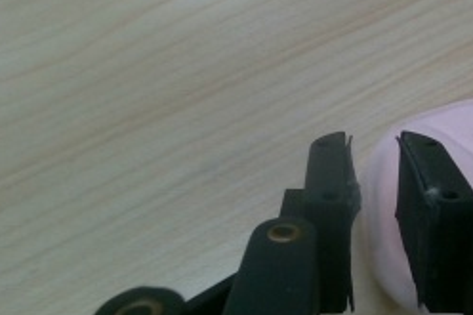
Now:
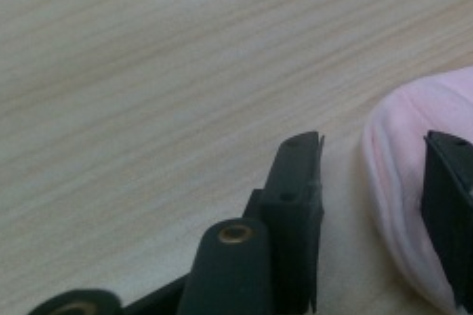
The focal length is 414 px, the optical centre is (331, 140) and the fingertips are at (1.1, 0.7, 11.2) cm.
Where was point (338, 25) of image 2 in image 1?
[374, 60]
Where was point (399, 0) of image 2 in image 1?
[428, 35]
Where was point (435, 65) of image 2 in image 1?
[460, 94]
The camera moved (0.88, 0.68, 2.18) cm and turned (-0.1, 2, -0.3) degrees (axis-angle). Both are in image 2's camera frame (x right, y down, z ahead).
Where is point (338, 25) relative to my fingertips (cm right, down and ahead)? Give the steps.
In image 1: (374, 60)
Lens distortion: small
With the camera's turn undone = (374, 60) rotated by (0.1, -2, 0.3) degrees = (360, 60)
Shift in y = 60 - 25 = 35 px
Pixels from centre = 60 - 140 = -80 px
Depth = (focal length · move down - pixels from centre · move ahead) / shift = (414 · 0.68 - (-80) · 2.18) / 35 = (281.52 - (-174.4)) / 35 = 455.92 / 35 = 13.0 cm
Right of the camera = (x - centre x) · depth / focal length = (338 - 331) · 13.0 / 414 = 0.2 cm
Down from the camera = (y - centre y) · depth / focal length = (25 - 140) · 13.0 / 414 = -3.6 cm
Offset = (right, down, depth) - fingertips = (0.2, -3.6, 13.0) - (1.1, 0.7, 11.2) = (-0.9, -4.3, 1.8) cm
Between the fingers? no
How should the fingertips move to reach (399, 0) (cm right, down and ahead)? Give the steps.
In image 1: (428, 35)
Lens distortion: small
With the camera's turn undone = (428, 35) rotated by (0.1, -2, 0.3) degrees = (413, 35)
Shift in y = 35 - 0 = 35 px
Pixels from centre = 35 - 140 = -105 px
Depth = (focal length · move down - pixels from centre · move ahead) / shift = (414 · 0.68 - (-105) · 2.18) / 35 = (281.52 - (-228.9)) / 35 = 510.42 / 35 = 14.6 cm
Right of the camera = (x - centre x) · depth / focal length = (399 - 331) · 14.6 / 414 = 2.4 cm
Down from the camera = (y - centre y) · depth / focal length = (0 - 140) · 14.6 / 414 = -4.9 cm
Offset = (right, down, depth) - fingertips = (2.4, -4.9, 14.6) - (1.1, 0.7, 11.2) = (1.3, -5.6, 3.4) cm
Between the fingers? no
